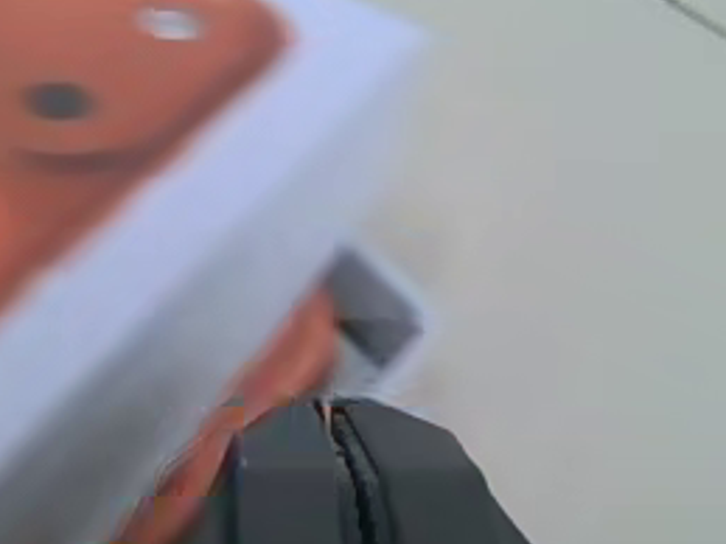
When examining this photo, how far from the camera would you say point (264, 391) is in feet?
0.429

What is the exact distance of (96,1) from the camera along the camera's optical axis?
0.129 metres

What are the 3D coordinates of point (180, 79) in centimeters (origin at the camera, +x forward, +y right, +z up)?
(12.5, -2.0, 2.1)

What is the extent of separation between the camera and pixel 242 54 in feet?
0.430

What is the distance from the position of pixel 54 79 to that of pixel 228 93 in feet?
0.064

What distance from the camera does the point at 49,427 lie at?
0.089m

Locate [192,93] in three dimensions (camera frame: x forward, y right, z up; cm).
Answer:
(12.4, -1.9, 2.0)

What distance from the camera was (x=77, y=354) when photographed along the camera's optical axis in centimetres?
9.4

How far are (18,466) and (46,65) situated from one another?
5.1 cm

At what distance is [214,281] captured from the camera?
0.111 m

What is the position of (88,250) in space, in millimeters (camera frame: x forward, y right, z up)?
(103, -26, 2)

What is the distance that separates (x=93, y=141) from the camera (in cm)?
11.3

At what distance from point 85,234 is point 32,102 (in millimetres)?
19

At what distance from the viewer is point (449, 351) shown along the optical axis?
0.168 m

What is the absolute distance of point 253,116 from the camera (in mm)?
124
